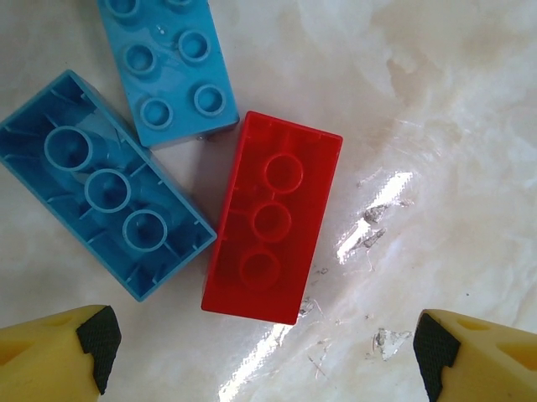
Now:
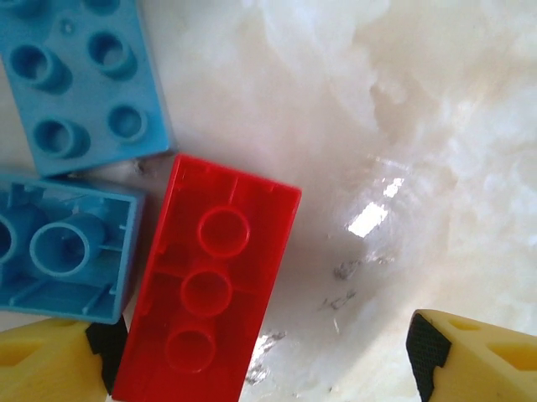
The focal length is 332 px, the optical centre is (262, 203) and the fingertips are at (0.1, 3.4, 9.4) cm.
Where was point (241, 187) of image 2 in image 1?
[295, 137]
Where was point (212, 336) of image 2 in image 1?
[277, 258]
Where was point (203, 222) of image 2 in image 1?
[267, 166]
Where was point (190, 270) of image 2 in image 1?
[258, 205]
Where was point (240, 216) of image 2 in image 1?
[296, 160]
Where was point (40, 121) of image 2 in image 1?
[144, 103]
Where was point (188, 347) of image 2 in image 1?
[257, 269]
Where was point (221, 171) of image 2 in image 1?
[281, 124]
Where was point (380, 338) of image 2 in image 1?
[406, 271]
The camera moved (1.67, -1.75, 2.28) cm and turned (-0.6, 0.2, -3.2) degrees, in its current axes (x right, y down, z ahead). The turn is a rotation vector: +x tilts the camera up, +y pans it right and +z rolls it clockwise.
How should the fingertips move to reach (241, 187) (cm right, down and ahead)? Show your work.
Same point in image 1: (295, 137)
Lens distortion: small
Corrected for the turn = (295, 137) rotated by (0.6, -0.2, 3.2) degrees = (298, 135)
Shift in x = 298 - 241 = 57 px
Pixels from centre = 298 - 262 = 36 px
Depth = (focal length × move right - pixels from centre × move ahead) / shift = (332 × 1.67 - 36 × 2.28) / 57 = (554.44 - 82.08) / 57 = 472.36 / 57 = 8.3 cm
Right of the camera = (x - centre x) × depth / focal length = (241 - 262) × 8.3 / 332 = -0.5 cm
Down from the camera = (y - centre y) × depth / focal length = (187 - 203) × 8.3 / 332 = -0.4 cm
Offset = (right, down, depth) - fingertips = (-0.5, -0.4, 8.3) - (0.1, 3.4, 9.4) = (-0.6, -3.8, -1.1) cm
Between the fingers? no
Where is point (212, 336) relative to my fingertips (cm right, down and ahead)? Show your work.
Same point in image 1: (277, 258)
Lens distortion: small
Corrected for the turn = (277, 258) rotated by (0.6, -0.2, 3.2) degrees = (273, 255)
Shift in y = 255 - 336 = -81 px
Pixels from centre = 255 - 203 = 52 px
Depth = (focal length × move down - pixels from centre × move ahead) / shift = (332 × (-1.75) - 52 × 2.28) / (-81) = (-581 - 118.56) / (-81) = -699.56 / (-81) = 8.6 cm
Right of the camera = (x - centre x) × depth / focal length = (212 - 262) × 8.6 / 332 = -1.3 cm
Down from the camera = (y - centre y) × depth / focal length = (336 - 203) × 8.6 / 332 = 3.4 cm
Offset = (right, down, depth) - fingertips = (-1.3, 3.4, 8.6) - (0.1, 3.4, 9.4) = (-1.4, 0.0, -0.8) cm
Between the fingers? yes
